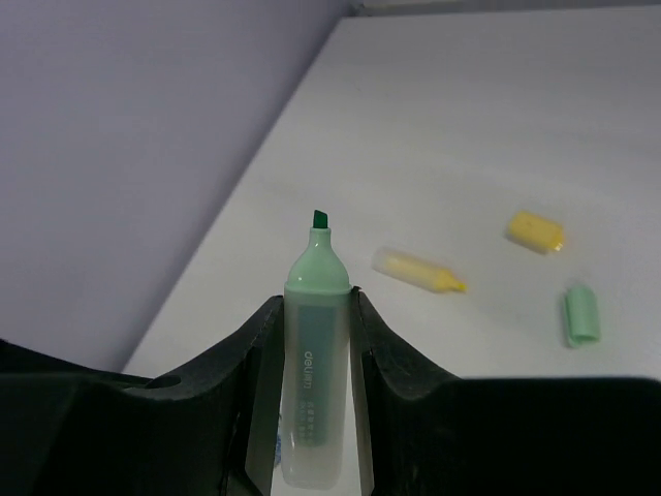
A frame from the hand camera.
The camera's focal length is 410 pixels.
I'm curious how wide the yellow highlighter at [403, 266] is.
Answer: 1.1 inches
